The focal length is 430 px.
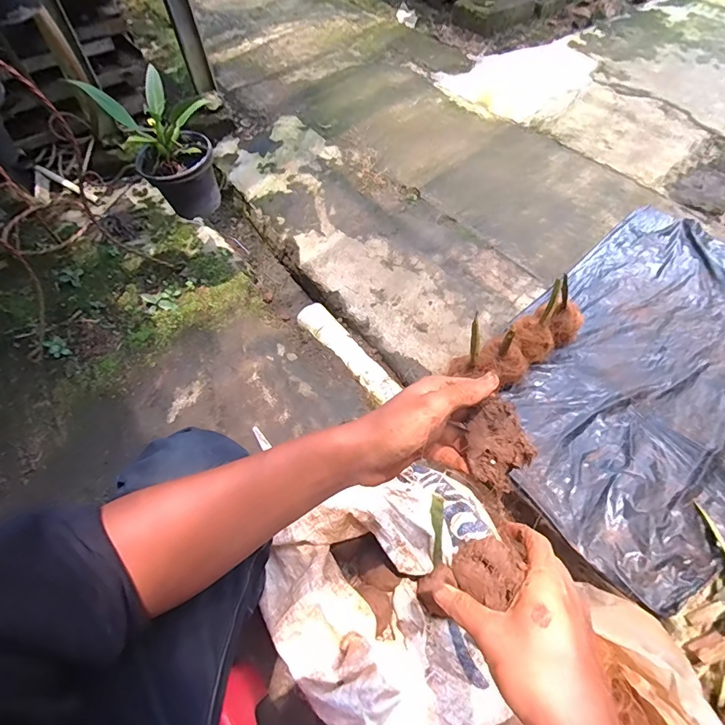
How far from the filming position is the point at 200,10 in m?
2.21

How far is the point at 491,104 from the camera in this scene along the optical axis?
158.7 centimetres

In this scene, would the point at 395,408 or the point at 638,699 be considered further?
the point at 638,699

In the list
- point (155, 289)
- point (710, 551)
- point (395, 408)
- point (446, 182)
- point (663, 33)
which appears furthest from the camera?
point (663, 33)

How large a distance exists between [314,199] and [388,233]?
0.932 ft

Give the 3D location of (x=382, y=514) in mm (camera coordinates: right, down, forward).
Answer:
(31, 237, 671)

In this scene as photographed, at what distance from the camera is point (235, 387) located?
100.4 centimetres

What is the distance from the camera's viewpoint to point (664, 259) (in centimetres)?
114.6

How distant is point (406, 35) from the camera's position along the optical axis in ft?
6.29

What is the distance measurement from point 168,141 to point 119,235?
48.0 cm

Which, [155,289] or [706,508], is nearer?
[706,508]

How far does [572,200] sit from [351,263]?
0.70 m

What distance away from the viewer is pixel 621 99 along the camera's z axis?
156.1 centimetres

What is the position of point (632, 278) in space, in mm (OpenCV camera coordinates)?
(693, -215, 1105)

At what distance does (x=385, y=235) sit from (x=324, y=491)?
1.02m

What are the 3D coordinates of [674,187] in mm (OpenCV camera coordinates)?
(968, -545, 1335)

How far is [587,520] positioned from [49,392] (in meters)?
1.20

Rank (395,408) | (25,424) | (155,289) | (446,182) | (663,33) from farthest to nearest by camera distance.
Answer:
(663,33) > (446,182) > (155,289) > (25,424) > (395,408)

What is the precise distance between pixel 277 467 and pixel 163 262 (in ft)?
3.60

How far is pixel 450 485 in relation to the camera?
2.471ft

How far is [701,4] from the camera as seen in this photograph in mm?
1941

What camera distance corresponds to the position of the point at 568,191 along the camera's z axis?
1.31m

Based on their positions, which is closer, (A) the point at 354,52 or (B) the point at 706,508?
(B) the point at 706,508
